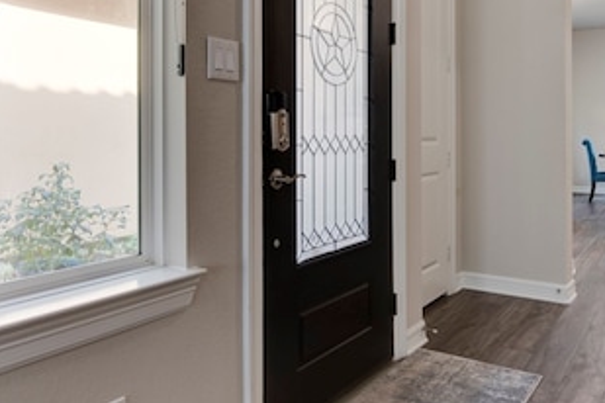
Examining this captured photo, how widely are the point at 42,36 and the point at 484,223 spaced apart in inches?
123

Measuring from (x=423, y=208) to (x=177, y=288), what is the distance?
7.15ft

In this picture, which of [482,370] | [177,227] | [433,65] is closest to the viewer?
[177,227]

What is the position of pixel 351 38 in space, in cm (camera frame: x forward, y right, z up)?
(232, 21, 70)

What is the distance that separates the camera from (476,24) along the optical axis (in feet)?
12.0

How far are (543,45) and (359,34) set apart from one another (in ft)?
5.58

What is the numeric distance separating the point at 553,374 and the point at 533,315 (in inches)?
32.0

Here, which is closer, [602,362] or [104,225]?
[104,225]

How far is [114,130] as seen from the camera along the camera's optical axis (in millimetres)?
1538

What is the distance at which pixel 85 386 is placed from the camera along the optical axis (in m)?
1.43

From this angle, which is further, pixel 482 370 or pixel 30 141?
pixel 482 370

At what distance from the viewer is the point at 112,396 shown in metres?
1.49

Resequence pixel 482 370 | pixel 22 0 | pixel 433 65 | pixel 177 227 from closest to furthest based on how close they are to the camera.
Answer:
pixel 22 0
pixel 177 227
pixel 482 370
pixel 433 65

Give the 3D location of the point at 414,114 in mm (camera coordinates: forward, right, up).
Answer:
(2708, 562, 440)

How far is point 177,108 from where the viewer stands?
5.16ft

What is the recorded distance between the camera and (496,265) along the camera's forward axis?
3781 mm

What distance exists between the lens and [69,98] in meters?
1.43

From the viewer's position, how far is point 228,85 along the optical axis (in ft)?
5.57

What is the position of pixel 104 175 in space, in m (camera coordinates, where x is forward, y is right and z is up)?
(1.53, -0.51, 0.08)

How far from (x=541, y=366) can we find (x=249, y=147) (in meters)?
1.79

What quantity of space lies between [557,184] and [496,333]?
1.09m

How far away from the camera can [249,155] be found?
1.77m

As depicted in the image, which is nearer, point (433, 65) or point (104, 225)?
point (104, 225)
